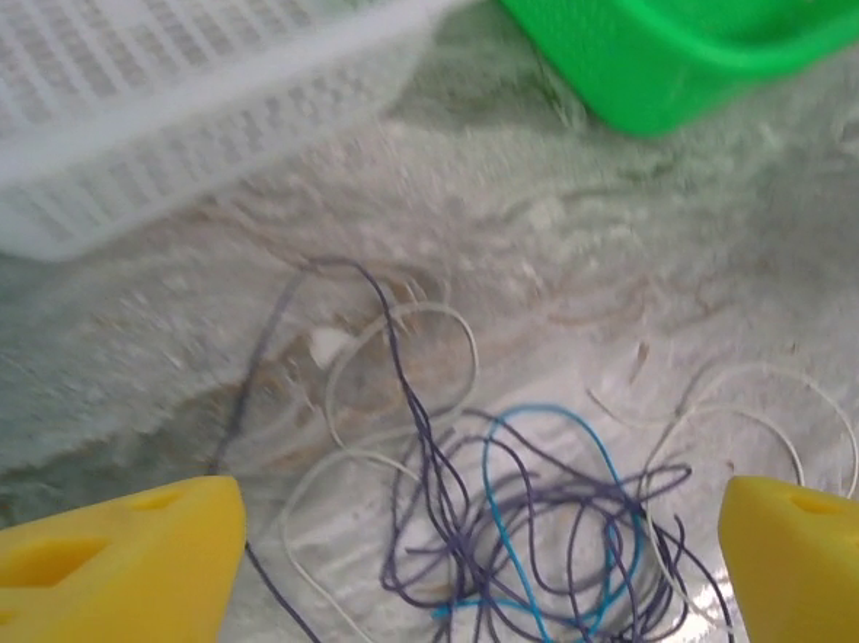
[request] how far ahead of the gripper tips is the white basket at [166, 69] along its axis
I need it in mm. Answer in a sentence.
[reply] The approach depth from the fingertips to the white basket at [166, 69] is about 246 millimeters.
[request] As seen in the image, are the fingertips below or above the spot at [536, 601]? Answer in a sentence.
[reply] The fingertips appear above the spot at [536, 601] in the image.
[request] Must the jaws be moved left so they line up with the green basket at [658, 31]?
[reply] Nope
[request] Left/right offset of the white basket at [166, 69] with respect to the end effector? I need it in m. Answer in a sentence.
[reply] To line the gripper up with the white basket at [166, 69], it needs to move 0.164 meters left.
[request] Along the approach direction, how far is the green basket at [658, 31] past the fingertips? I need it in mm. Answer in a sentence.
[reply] In the pointing direction, the distance still to close between the jaws and the green basket at [658, 31] is 193 millimeters.
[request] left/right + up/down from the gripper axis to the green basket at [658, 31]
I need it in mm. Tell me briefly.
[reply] Move 74 millimeters right and 69 millimeters up.
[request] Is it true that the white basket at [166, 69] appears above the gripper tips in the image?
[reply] Yep.
